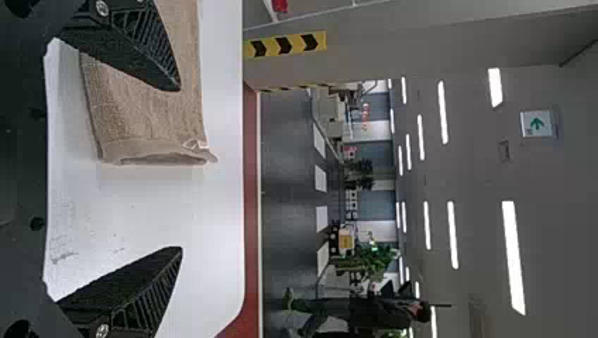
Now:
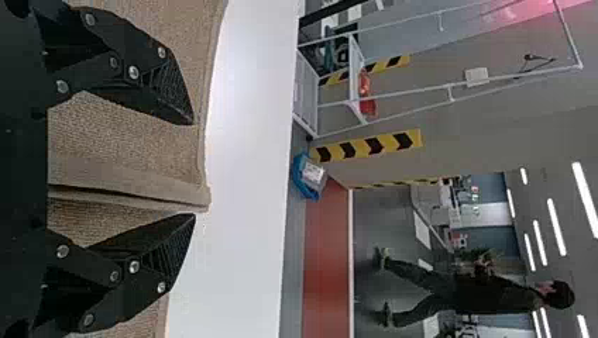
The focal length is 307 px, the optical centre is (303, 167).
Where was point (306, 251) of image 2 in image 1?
hidden
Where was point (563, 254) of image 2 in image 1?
[422, 158]
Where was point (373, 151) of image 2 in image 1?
[282, 51]
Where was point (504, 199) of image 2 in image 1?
[387, 117]
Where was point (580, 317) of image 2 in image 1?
[426, 204]
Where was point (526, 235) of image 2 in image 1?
[400, 147]
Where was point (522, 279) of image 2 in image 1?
[392, 183]
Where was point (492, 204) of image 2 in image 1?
[378, 122]
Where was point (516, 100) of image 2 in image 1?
[403, 12]
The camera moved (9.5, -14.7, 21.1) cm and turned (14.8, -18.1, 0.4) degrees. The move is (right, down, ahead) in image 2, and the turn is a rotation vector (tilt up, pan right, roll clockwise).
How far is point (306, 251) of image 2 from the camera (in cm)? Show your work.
In image 1: hidden, so can't triangulate
Depth ≈ 222.3 cm
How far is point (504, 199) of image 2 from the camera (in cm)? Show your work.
In image 1: (387, 117)
Lens distortion: small
Without the rotation = (387, 117) rotated by (-14.8, 18.1, -0.4) degrees = (504, 195)
Disparity in y = 195 - 199 = -4 px, too small to triangulate
Depth ≈ 1164.8 cm
